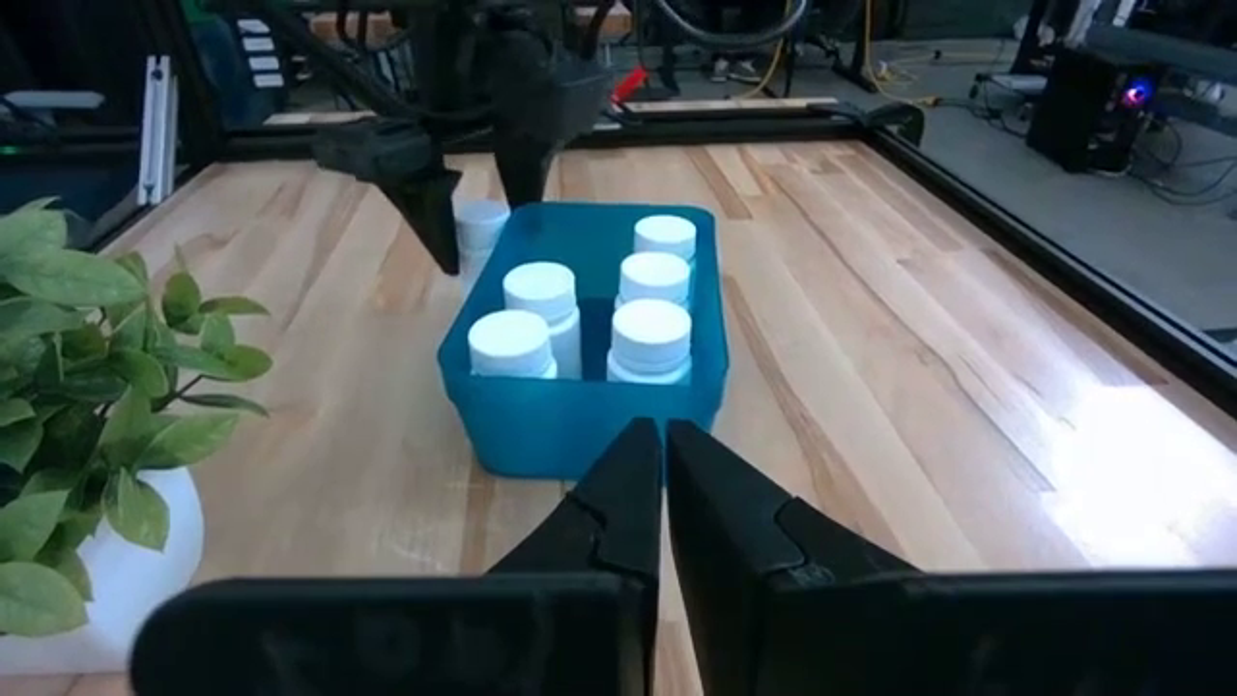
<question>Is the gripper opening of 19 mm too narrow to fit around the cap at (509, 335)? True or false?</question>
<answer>true</answer>
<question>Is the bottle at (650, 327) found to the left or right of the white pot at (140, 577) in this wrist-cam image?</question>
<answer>right</answer>
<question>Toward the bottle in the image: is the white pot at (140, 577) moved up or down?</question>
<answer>up</answer>
